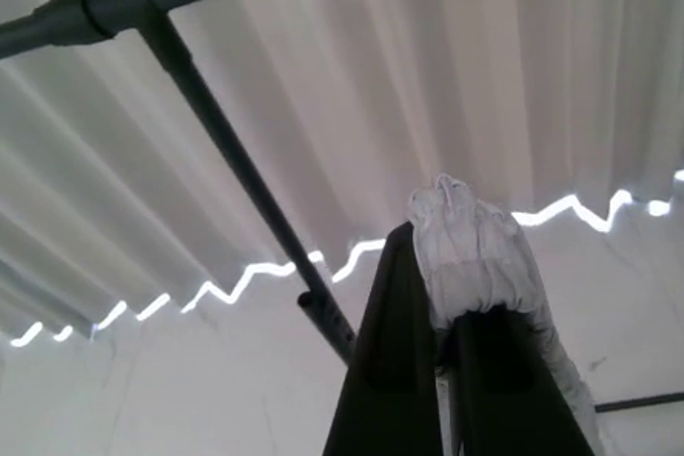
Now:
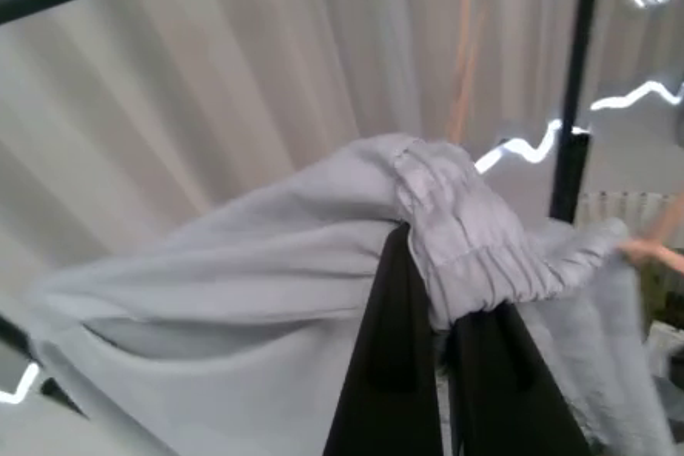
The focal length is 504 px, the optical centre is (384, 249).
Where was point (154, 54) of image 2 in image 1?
[427, 3]
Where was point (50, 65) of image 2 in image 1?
[334, 4]
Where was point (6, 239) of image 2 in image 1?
[257, 159]
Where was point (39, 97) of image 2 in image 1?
[316, 34]
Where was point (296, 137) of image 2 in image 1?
[538, 109]
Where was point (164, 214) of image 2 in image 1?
[389, 163]
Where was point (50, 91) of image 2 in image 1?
[327, 29]
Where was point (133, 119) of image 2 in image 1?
[389, 66]
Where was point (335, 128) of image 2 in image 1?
[582, 105]
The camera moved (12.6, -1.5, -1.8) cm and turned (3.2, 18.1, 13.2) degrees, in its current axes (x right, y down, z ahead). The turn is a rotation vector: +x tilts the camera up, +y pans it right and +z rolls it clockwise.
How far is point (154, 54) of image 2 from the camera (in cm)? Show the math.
In image 1: (427, 3)
Lens distortion: small
With the camera's turn undone = (427, 3) rotated by (-3.2, -18.1, -13.2) degrees = (212, 43)
Shift in x = 212 − 154 = 58 px
Pixels from centre = 212 − 384 = -172 px
Depth = (focal length × move right − pixels from centre × move ahead) ÷ shift = (504 × 12.6 − (-172) × (-1.8)) ÷ 58 = (6350.4 − 309.6) ÷ 58 = 6040.8 ÷ 58 = 104.2 cm
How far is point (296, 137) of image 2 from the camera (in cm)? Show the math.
In image 1: (538, 109)
Lens distortion: small
With the camera's turn undone = (538, 109) rotated by (-3.2, -18.1, -13.2) degrees = (344, 131)
Shift in x = 344 − 296 = 48 px
Pixels from centre = 344 − 384 = -40 px
Depth = (focal length × move right − pixels from centre × move ahead) ÷ shift = (504 × 12.6 − (-40) × (-1.8)) ÷ 48 = (6350.4 − 72) ÷ 48 = 6278.4 ÷ 48 = 130.8 cm
